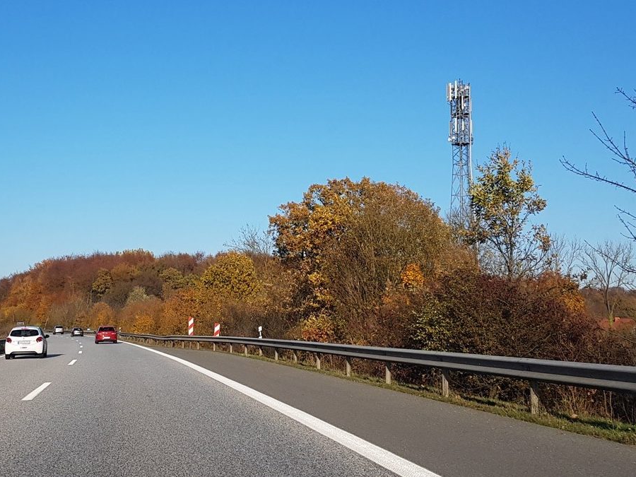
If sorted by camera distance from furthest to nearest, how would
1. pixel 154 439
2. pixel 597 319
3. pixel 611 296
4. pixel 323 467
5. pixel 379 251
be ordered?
1. pixel 379 251
2. pixel 611 296
3. pixel 597 319
4. pixel 154 439
5. pixel 323 467

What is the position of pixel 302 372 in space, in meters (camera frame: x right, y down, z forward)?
(-0.42, 3.67, 18.06)

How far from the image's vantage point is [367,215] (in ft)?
90.0

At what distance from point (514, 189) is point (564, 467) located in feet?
85.5

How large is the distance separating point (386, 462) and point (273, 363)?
53.0 feet

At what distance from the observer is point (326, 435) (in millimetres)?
7785

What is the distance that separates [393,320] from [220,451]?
1130cm

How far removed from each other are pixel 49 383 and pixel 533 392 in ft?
34.7

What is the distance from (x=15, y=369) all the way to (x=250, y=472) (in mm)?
16143

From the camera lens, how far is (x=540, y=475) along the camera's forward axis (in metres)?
5.68

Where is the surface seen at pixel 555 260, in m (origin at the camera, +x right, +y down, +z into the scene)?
(8.62, 0.80, 23.67)

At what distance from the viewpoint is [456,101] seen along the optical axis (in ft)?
150

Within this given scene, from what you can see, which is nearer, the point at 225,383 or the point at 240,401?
the point at 240,401

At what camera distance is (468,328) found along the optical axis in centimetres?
1365

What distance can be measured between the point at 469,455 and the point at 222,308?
126 feet

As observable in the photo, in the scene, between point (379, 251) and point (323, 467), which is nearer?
point (323, 467)

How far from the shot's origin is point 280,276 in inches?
1442

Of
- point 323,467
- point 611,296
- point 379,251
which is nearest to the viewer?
point 323,467

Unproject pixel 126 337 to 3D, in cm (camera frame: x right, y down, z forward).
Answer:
(-2323, 1199, 8006)

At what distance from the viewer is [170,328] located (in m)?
57.4

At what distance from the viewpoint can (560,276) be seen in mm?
16376

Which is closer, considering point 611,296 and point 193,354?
point 611,296

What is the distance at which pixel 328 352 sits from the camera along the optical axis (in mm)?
17763
